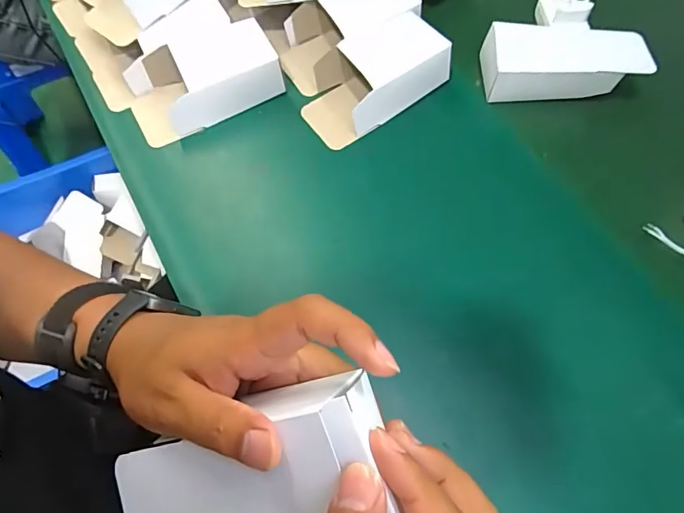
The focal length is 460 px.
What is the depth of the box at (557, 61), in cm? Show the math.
Endpoints: (480, 63), (651, 54)
Actual size ≈ 16.7 cm
Apparent size = √((651 - 480)² + (63 - 54)²) = 171 px
Depth = focal length · actual size / apparent size = 460 · 16.7 / 171 = 44.9 cm
